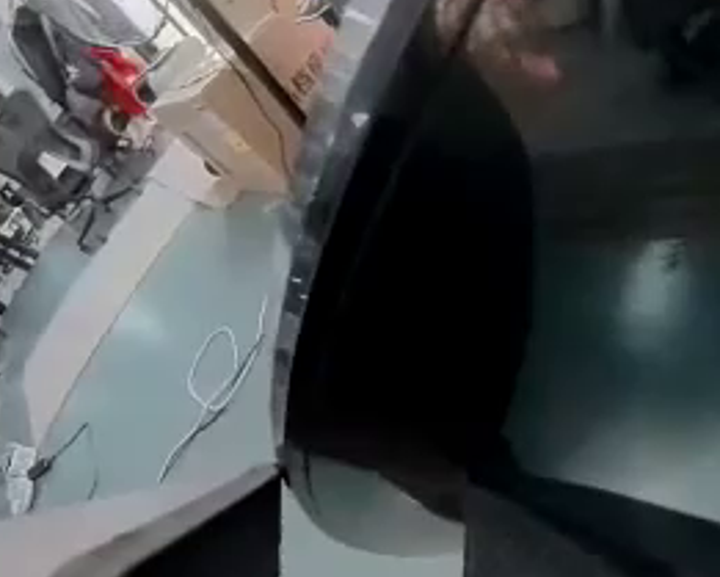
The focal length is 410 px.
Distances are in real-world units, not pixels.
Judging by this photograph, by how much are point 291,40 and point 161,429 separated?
1236 mm

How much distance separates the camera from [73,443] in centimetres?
144.3

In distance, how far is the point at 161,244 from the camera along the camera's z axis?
1839mm

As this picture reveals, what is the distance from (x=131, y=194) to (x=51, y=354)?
113.7cm

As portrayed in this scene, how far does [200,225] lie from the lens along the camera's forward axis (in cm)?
169.5

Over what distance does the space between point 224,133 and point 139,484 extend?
1058mm

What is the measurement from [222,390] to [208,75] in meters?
0.880

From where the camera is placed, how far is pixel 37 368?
83.82 inches

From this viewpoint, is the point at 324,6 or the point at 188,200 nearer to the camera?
the point at 324,6

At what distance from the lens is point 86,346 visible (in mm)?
1805

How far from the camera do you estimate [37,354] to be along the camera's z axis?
7.393ft

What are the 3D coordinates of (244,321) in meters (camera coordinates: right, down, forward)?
(-0.332, 0.097, 1.180)

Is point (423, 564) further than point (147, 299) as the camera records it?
No

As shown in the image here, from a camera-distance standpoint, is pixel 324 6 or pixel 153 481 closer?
pixel 324 6

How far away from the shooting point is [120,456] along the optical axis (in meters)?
1.207

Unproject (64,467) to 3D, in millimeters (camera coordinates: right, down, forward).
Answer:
(-1148, 712, 1391)

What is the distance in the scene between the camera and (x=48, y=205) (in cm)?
210.9
